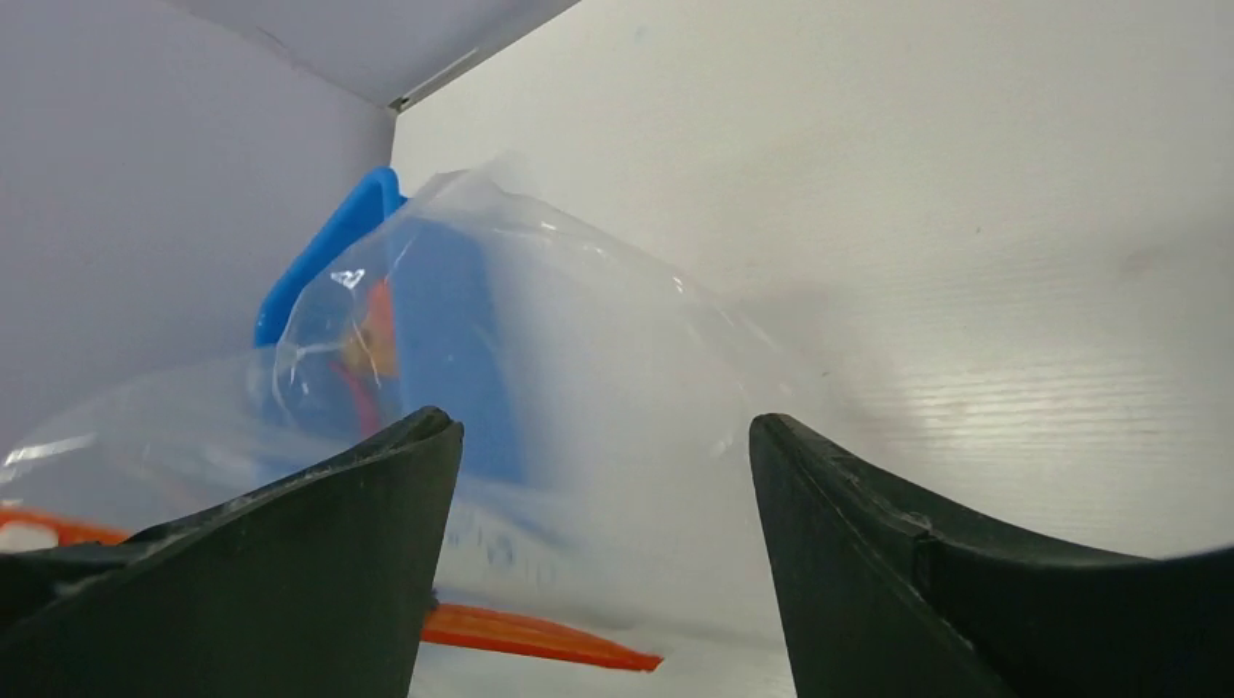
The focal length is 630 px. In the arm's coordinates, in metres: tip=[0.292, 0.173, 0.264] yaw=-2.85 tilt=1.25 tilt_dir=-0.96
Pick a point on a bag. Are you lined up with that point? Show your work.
Bag: pixel (582, 378)
Spot straight below the gripper: (936, 470)
Error right in the image: about -0.267 m
Error up in the image: about 0.084 m
Image right, in the arm's axes = (cos(yaw), sin(yaw)) = (cos(-2.85), sin(-2.85)) = (-0.958, -0.287)
Image up, in the arm's axes = (-sin(yaw), cos(yaw)) = (0.287, -0.958)
Move = error right * image right + error up * image up = -0.267 * (-0.958, -0.287) + 0.084 * (0.287, -0.958) = (0.280, -0.004) m
Target = tip + move = (0.292, 0.173) + (0.280, -0.004) = (0.572, 0.169) m
Length of the move = sqrt(0.280^2 + (-0.004)^2) = 0.280 m
Lined up (within 0.02 m)? 0.280 >= 0.02, so no
